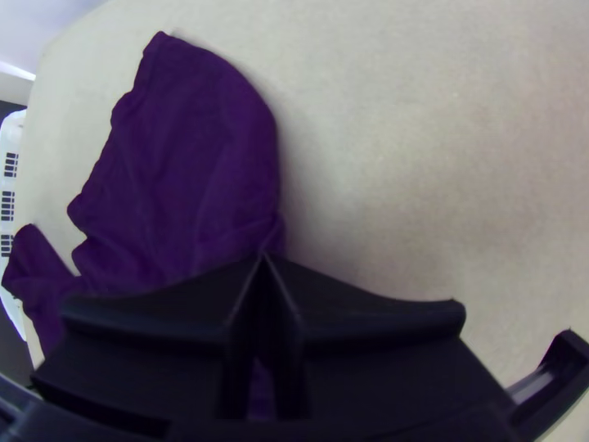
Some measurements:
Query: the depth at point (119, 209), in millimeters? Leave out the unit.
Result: 191
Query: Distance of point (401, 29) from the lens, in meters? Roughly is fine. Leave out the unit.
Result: 0.12
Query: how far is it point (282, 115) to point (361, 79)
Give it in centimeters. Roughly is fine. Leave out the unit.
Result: 5
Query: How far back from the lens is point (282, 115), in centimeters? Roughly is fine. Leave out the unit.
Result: 14
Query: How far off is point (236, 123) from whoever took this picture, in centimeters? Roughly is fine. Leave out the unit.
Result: 14
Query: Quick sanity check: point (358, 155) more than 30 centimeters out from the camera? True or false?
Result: False.
